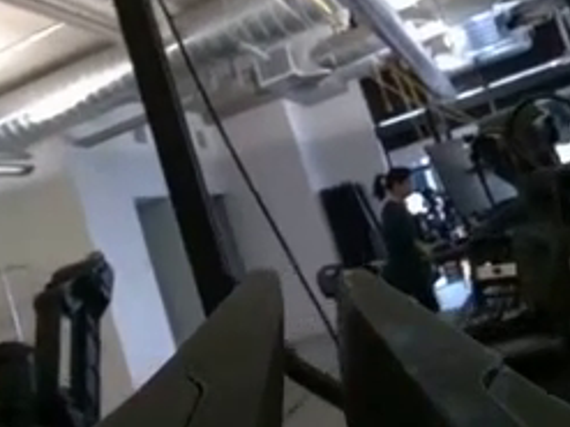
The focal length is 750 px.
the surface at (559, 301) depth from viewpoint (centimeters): 55.3
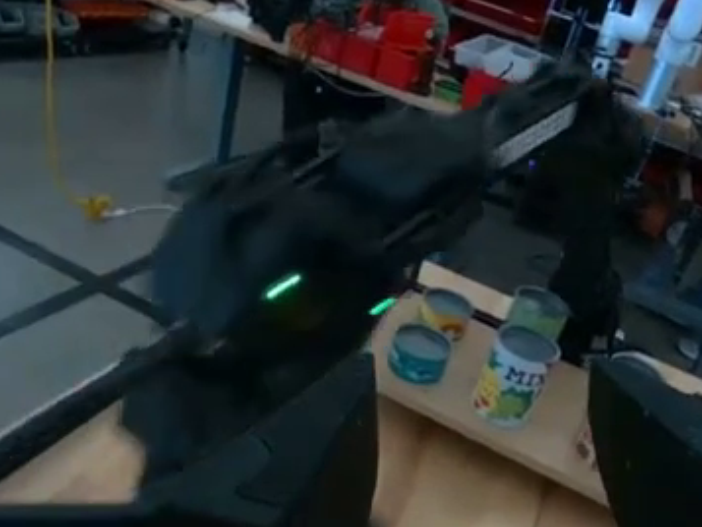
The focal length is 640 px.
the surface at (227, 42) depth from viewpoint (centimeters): 318.4
